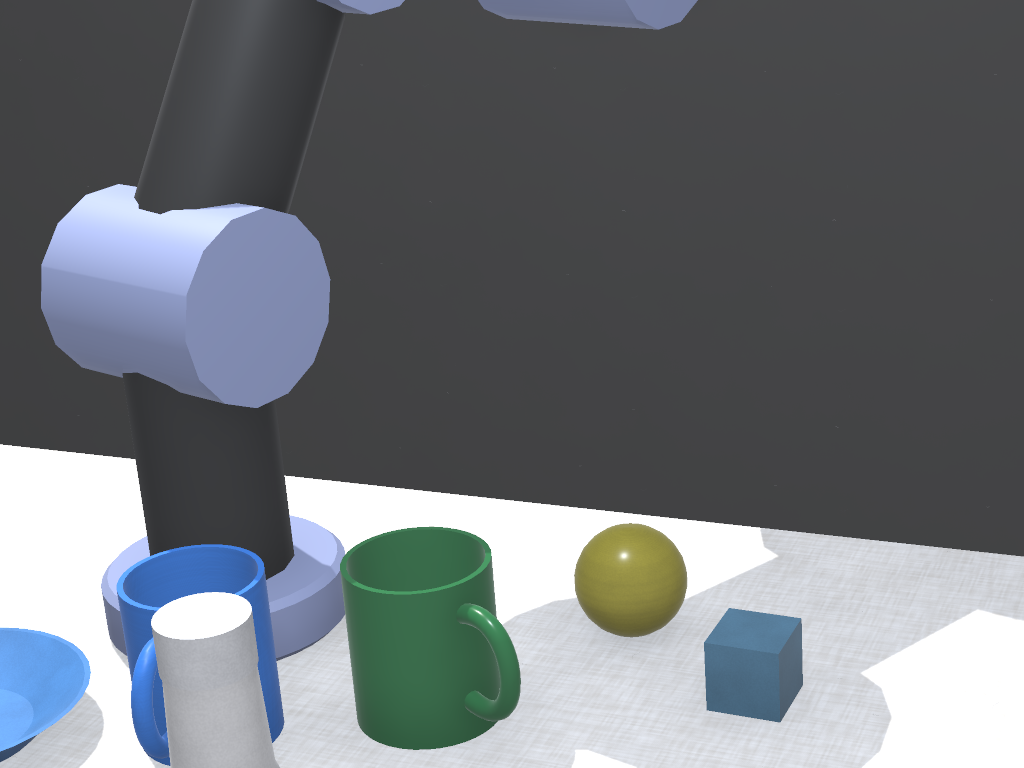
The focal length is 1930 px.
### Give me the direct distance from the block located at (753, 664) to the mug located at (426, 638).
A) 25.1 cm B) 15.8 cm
B

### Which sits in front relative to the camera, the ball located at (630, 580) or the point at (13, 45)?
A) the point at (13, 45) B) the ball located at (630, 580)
B

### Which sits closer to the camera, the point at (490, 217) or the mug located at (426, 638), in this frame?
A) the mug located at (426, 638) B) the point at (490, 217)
A

